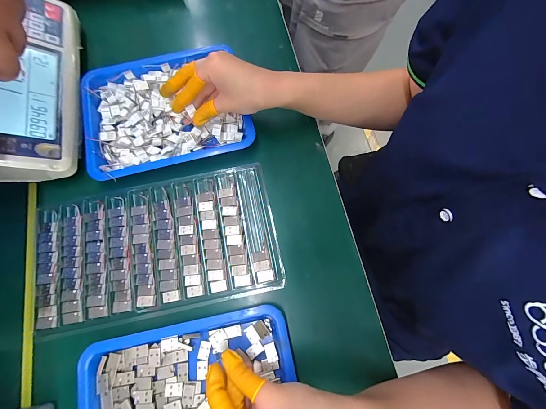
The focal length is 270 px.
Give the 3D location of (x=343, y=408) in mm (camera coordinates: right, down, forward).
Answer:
(56, 161, 209)

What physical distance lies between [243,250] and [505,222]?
0.24 metres

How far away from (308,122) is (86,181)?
311 mm

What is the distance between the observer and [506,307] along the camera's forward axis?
16.8cm

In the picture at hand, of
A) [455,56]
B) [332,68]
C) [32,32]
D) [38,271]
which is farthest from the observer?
[332,68]

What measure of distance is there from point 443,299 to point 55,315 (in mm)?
398

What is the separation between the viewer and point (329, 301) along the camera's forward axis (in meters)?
0.33

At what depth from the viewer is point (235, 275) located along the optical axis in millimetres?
316

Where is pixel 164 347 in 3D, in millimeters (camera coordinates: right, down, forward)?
(-117, 155, 287)

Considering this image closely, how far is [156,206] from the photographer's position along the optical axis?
1.114 ft

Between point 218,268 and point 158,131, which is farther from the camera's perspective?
point 158,131

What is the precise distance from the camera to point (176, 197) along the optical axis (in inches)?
13.64

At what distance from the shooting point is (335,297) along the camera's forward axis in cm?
32.4

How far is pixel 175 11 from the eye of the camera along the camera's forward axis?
1.530ft

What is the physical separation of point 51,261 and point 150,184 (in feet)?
0.48

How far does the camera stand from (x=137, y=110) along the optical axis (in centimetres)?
37.3

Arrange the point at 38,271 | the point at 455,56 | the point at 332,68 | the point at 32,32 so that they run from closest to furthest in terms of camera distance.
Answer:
the point at 455,56, the point at 38,271, the point at 32,32, the point at 332,68

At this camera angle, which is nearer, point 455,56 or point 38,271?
point 455,56

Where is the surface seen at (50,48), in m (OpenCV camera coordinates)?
(-0.304, -0.213, 0.363)

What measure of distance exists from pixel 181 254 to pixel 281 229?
0.417 feet

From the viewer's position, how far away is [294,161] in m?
0.37

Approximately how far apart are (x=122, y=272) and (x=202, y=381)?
153 mm

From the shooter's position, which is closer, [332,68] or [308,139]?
[308,139]
